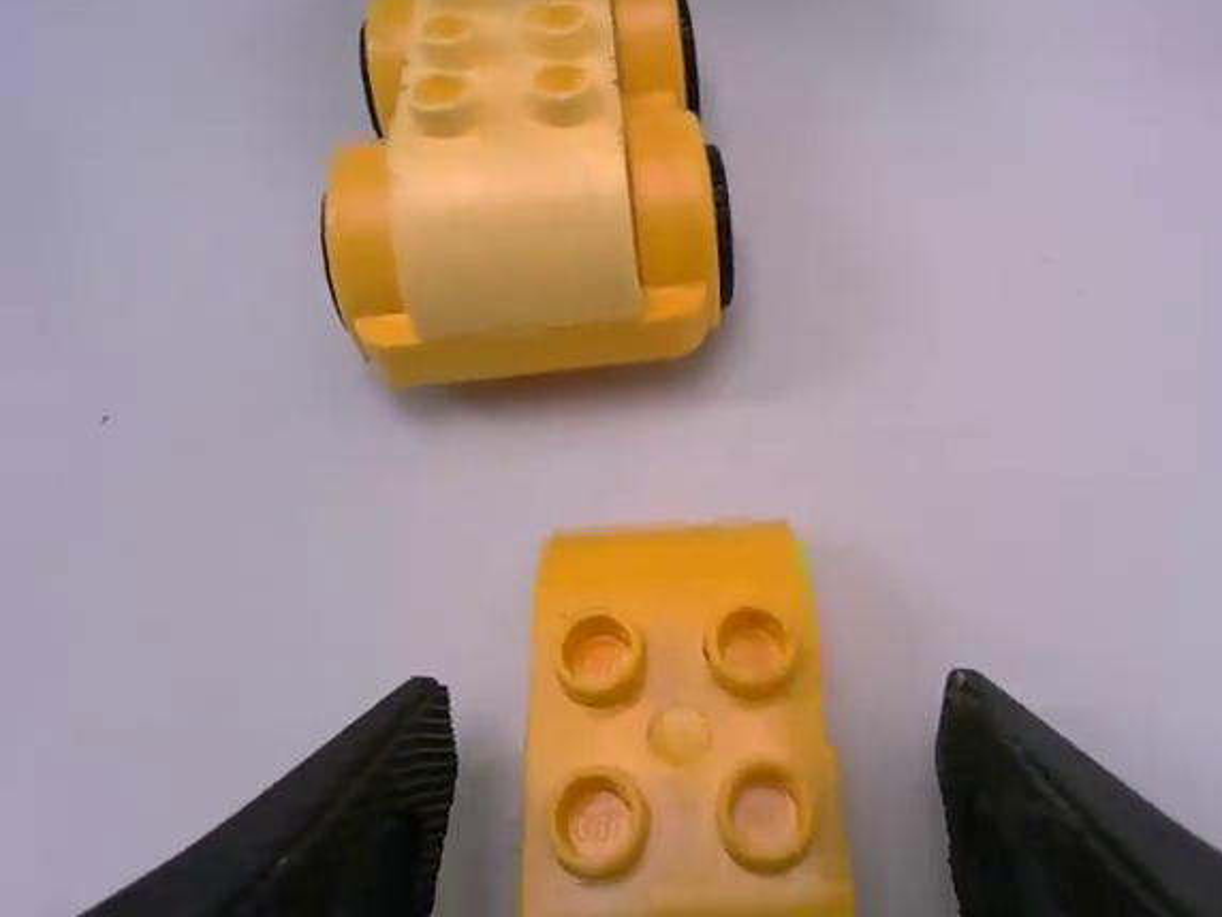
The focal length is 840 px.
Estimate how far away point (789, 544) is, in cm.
9.6
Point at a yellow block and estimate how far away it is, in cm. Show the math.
Pixel: (680, 779)
Endpoints: (528, 720), (823, 720)
Size in pixels = 823 - 528 = 295 px
Real size: about 3.0 cm
Depth = focal length * real size / size in pixels = 840 * 3.0 / 295 = 8.5 cm
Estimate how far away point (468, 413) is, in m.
0.137
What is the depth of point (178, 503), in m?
0.128
